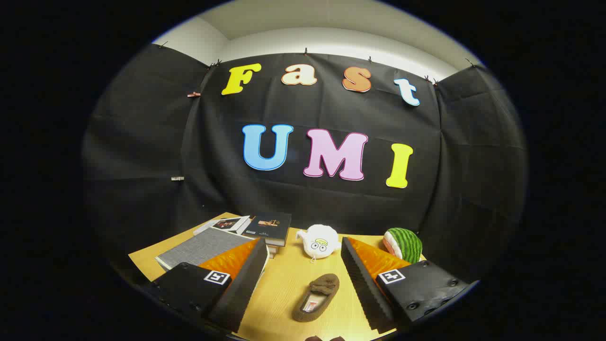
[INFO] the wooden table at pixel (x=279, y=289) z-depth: 14 inches.
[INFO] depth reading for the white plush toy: 22 inches.
